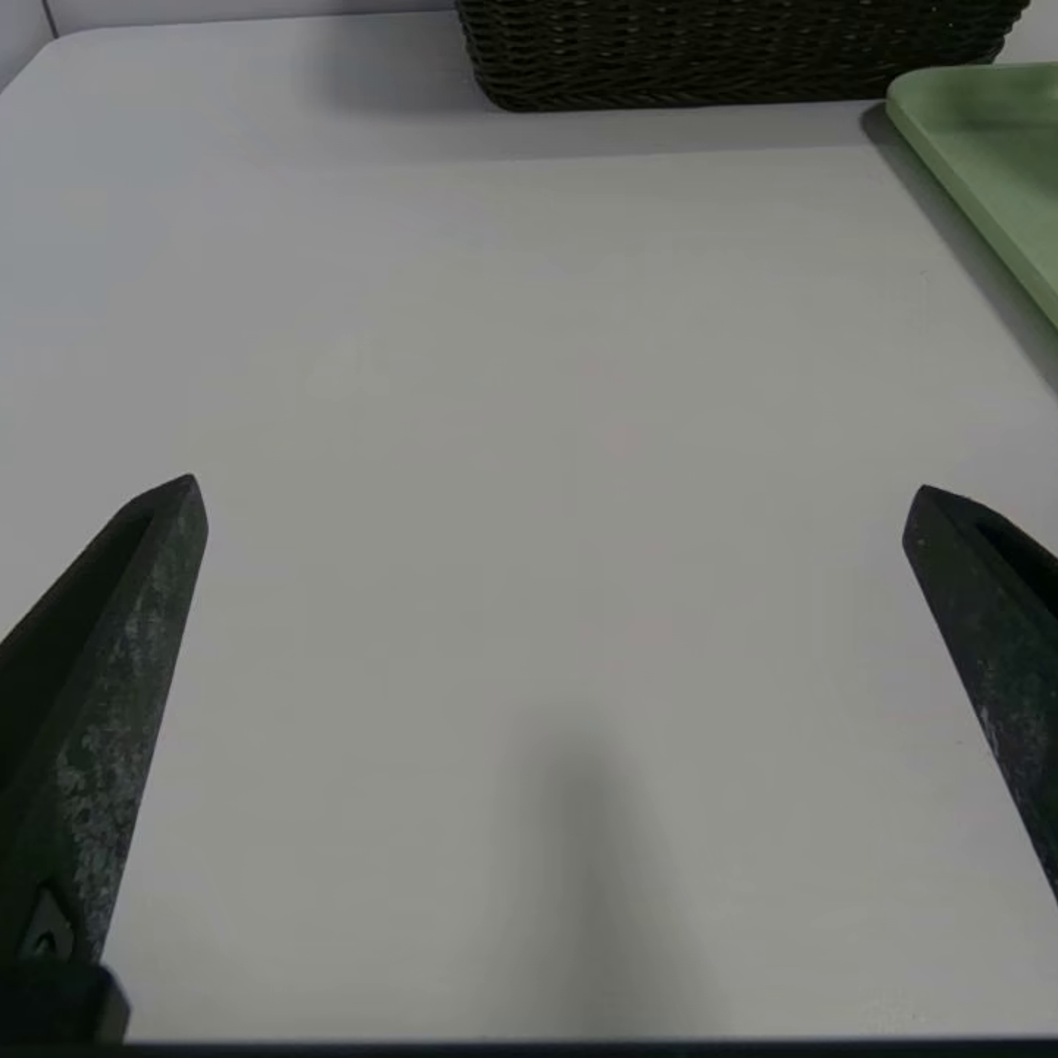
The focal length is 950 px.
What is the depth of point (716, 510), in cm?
24.8
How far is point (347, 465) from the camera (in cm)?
26.9
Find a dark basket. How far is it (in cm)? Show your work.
Location: (565, 53)
Opposite edges: (470, 55), (992, 55)
Apparent span = 992 − 470 = 522 px
Actual span ≈ 23.3 cm
Distance from the camera = focal length × actual span ÷ apparent span = 950 × 23.3 ÷ 522 = 42.4 cm
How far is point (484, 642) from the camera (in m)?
0.221
